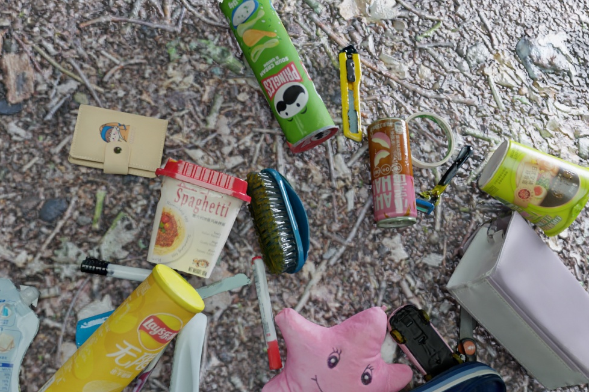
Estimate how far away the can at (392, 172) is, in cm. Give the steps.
Opposite edges: (386, 117), (397, 227)
Real span across the line of sight ≈ 15.4 cm
Apparent span = sqrt((397 - 386)^2 + (227 - 117)^2) = 111 px
Focal length ≈ 550 px
Depth = focal length * real span / apparent span = 550 * 15.4 / 111 = 76.3 cm
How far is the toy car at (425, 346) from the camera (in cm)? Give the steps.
Opposite edges: (397, 308), (445, 370)
Real span across the line of sight ≈ 10.4 cm
Apparent span = sqrt((445 - 397)^2 + (370 - 308)^2) = 78 px
Depth = focal length * real span / apparent span = 550 * 10.4 / 78 = 73.3 cm
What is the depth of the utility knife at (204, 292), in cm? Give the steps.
Opposite edges: (75, 336), (244, 274)
Real span across the line of sight ≈ 22.5 cm
Apparent span = sqrt((244 - 75)^2 + (336 - 274)^2) = 180 px
Depth = focal length * real span / apparent span = 550 * 22.5 / 180 = 68.8 cm
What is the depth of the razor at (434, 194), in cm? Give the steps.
Opposite edges: (465, 145), (419, 211)
Real span across the line of sight ≈ 11.7 cm
Apparent span = sqrt((465 - 419)^2 + (211 - 145)^2) = 80 px
Depth = focal length * real span / apparent span = 550 * 11.7 / 80 = 80.4 cm
